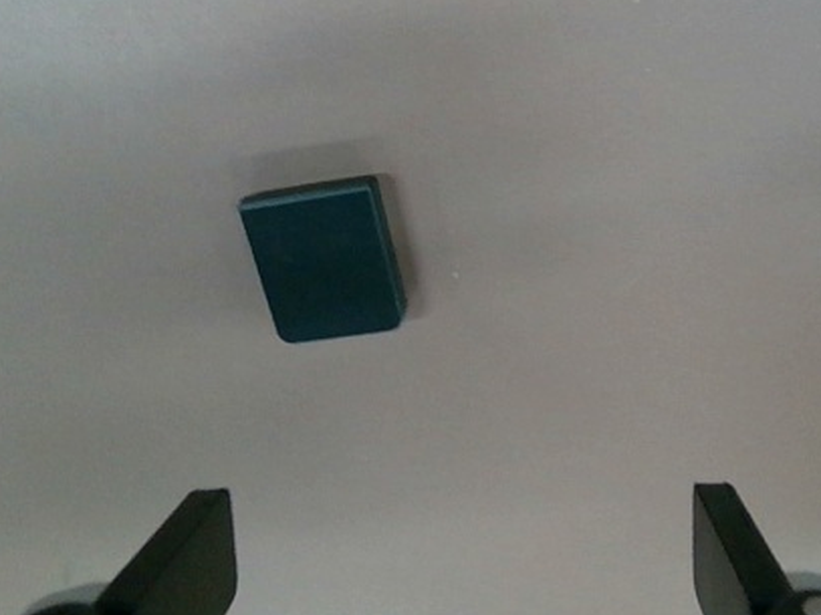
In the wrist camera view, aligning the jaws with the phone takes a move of 0.086 meters left and 0.011 meters up.
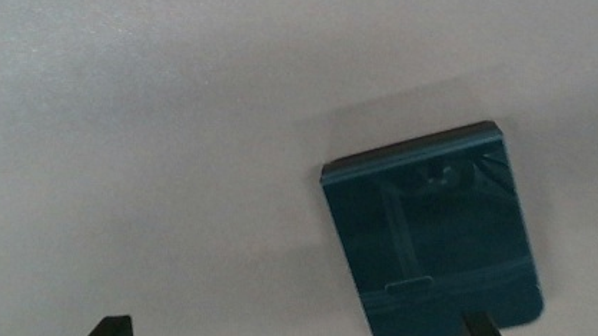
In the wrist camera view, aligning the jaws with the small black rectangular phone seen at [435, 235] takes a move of 0.051 meters right and 0.010 meters up.
